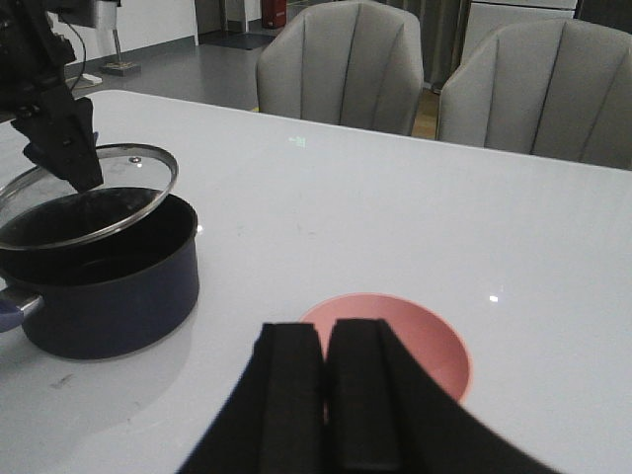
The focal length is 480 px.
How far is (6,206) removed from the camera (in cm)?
42.4

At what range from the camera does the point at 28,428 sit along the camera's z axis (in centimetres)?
35.7

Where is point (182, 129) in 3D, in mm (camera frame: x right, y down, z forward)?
(-254, -179, 895)

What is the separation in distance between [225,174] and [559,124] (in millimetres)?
791

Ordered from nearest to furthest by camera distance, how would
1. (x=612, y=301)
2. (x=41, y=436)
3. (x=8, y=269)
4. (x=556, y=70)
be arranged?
(x=41, y=436) < (x=8, y=269) < (x=612, y=301) < (x=556, y=70)

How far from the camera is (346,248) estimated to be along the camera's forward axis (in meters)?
0.567

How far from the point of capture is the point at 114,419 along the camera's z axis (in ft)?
1.198

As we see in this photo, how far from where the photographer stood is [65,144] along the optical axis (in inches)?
15.08

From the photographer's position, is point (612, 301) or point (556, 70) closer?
point (612, 301)

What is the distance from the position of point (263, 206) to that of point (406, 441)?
23.30 inches

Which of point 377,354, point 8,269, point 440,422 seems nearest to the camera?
point 440,422

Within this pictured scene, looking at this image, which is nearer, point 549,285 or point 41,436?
point 41,436

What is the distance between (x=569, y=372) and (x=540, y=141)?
33.45 inches

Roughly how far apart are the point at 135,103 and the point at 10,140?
0.261m

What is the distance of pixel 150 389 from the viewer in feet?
1.277

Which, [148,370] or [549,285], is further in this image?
[549,285]

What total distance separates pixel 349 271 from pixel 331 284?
3.2 centimetres

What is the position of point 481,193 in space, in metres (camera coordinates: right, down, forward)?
(0.230, -0.048, 0.693)

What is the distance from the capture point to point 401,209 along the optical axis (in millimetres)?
651

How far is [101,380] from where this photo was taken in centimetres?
39.6

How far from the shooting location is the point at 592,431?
14.32 inches

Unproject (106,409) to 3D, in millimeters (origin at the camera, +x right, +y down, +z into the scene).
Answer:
(-163, 139, 373)

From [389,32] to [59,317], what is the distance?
1.075 metres
